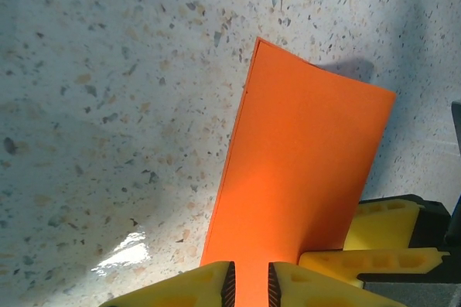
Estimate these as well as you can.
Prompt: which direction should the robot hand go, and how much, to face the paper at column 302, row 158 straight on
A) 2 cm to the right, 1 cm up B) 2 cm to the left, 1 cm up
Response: A) 2 cm to the right, 1 cm up

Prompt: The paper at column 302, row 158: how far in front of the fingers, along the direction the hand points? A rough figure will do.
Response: 6 cm

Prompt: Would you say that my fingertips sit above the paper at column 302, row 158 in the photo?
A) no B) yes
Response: A) no

